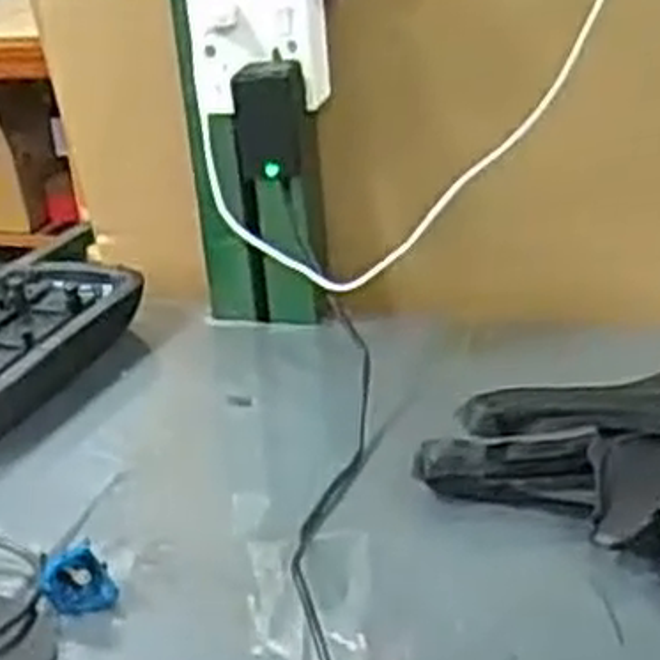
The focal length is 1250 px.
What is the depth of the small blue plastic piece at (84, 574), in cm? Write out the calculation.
Edges: (63, 547), (96, 613)
Physical size ≈ 4.1 cm
Size in pixels = √((96 − 63)² + (613 − 547)²) = 74 px
Distance = focal length × physical size / size in pixels = 1250 × 4.1 / 74 = 69.3 cm
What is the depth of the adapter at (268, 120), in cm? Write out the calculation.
Edges: (265, 62), (276, 180)
Physical size ≈ 8.2 cm
Size in pixels = √((276 − 265)² + (180 − 62)²) = 119 px
Distance = focal length × physical size / size in pixels = 1250 × 8.2 / 119 = 86.1 cm
